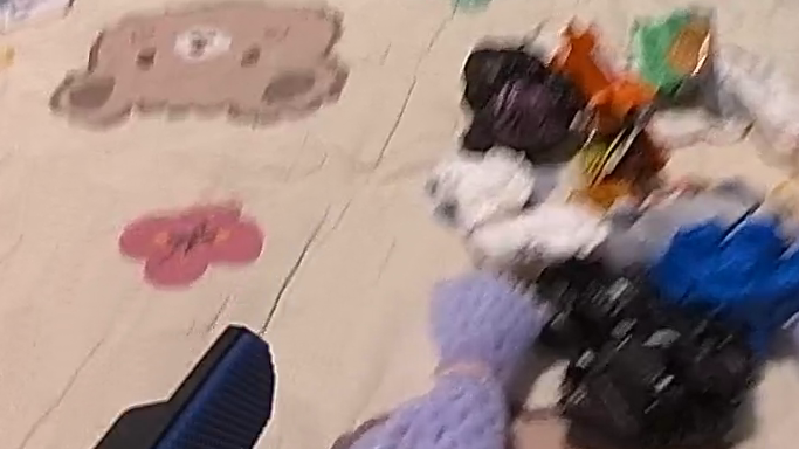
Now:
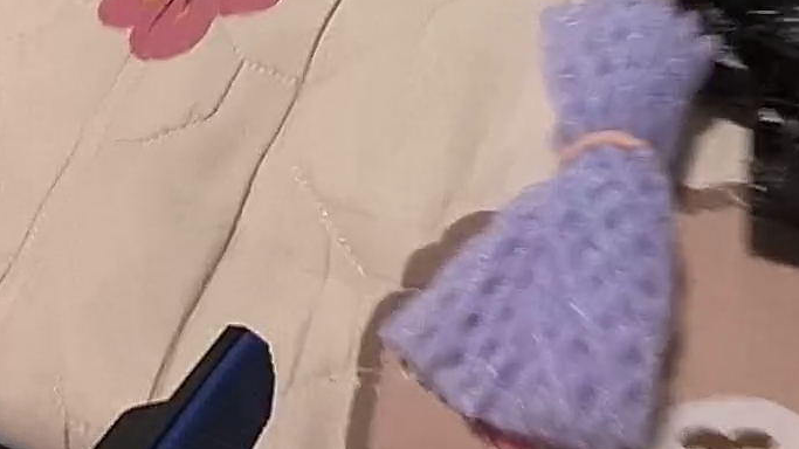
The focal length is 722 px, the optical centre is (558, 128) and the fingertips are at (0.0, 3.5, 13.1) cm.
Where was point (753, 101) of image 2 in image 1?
[578, 350]
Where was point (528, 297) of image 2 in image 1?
out of view
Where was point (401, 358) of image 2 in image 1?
out of view
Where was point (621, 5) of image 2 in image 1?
[482, 284]
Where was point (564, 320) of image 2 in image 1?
out of view
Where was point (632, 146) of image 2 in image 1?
[478, 373]
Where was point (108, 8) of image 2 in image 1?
[126, 242]
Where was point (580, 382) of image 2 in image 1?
out of view
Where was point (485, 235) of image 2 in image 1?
[384, 424]
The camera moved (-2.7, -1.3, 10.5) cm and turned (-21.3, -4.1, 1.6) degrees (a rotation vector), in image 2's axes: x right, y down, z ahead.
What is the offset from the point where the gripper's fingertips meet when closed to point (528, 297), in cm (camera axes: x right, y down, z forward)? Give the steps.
Match in image 1: out of view, so can't triangulate
Estimated depth ≈ 15.7 cm
Right of the camera = (x − centre x) × depth ÷ focal length = (528 − 558) × 15.7 ÷ 722 = -0.7 cm
Down from the camera = (y − centre y) × depth ÷ focal length = (297 − 128) × 15.7 ÷ 722 = 3.7 cm
Offset = (right, down, depth) − fingertips = (-0.7, 3.7, 15.7) − (0.0, 3.5, 13.1) = (-0.7, 0.2, 2.6) cm
Would closing now pinch that exact spot? no
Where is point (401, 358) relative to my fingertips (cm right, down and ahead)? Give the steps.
Match in image 1: out of view, so can't triangulate
Estimated depth ≈ 17.6 cm
Right of the camera ≈ -4.0 cm
Down from the camera ≈ 5.9 cm
Offset = (right, down, depth) − fingertips = (-4.0, 5.9, 17.6) − (0.0, 3.5, 13.1) = (-4.0, 2.4, 4.5) cm
Would closing now pinch that exact spot? no
